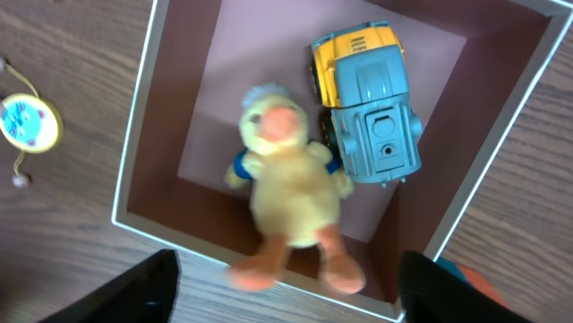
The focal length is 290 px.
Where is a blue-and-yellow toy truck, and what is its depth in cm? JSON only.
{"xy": [371, 126], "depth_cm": 17.3}
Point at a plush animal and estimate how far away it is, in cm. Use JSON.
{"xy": [303, 183], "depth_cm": 19.4}
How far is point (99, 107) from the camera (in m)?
0.256
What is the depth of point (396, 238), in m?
0.217
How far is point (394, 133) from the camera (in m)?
0.171
